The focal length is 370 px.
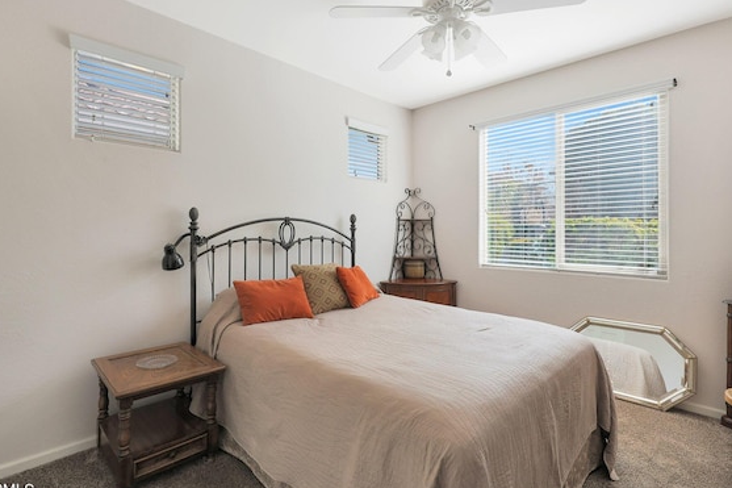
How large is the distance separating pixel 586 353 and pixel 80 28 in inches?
134

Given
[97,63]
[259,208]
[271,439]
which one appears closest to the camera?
[271,439]

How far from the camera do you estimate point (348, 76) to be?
3.47 m

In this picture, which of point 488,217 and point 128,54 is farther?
point 488,217

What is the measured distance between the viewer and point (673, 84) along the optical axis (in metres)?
2.73

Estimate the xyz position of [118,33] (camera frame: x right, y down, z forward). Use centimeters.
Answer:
(-156, -133, 230)

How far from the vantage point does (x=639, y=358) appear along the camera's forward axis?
2963 mm

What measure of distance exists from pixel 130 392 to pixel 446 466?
1.46 m

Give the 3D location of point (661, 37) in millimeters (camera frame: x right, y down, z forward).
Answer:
(2193, -1535, 2780)

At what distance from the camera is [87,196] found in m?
2.20

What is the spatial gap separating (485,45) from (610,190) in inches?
67.6

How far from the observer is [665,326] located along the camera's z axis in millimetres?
2835

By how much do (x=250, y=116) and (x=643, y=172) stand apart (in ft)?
10.2

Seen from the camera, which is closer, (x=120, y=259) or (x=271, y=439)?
(x=271, y=439)

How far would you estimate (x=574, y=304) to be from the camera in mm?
3266

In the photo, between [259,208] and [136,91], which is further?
[259,208]

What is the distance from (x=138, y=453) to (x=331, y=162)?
2.62 m

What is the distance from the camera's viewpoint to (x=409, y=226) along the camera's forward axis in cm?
446

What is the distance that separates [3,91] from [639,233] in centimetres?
425

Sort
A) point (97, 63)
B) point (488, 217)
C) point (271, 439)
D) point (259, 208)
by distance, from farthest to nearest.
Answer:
point (488, 217)
point (259, 208)
point (97, 63)
point (271, 439)

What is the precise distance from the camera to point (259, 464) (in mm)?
1862

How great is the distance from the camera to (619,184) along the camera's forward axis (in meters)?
3.04

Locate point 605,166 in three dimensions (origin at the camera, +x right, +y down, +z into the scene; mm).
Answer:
(1977, -645, 3116)
